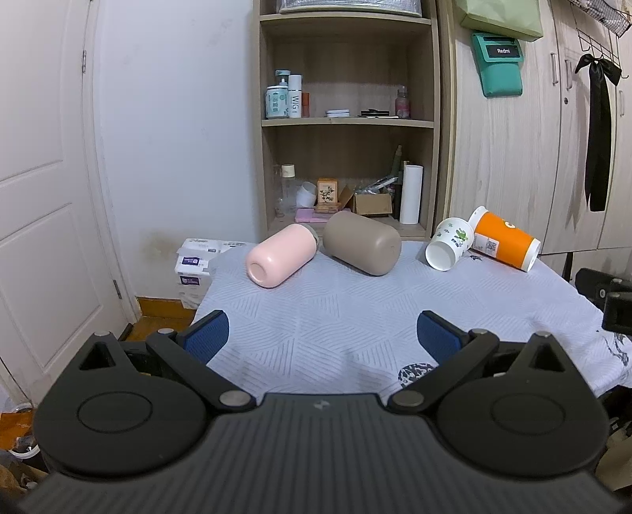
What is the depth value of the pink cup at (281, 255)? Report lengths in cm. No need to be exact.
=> That's 39 centimeters.
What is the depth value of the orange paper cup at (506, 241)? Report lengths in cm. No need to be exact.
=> That's 43 centimeters.
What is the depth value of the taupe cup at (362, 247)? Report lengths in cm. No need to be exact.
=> That's 41 centimeters.
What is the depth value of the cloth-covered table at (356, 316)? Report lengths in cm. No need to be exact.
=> That's 34 centimeters.
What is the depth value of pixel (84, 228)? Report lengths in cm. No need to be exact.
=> That's 97 centimeters.
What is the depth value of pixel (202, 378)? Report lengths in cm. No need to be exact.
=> That's 7 centimeters.
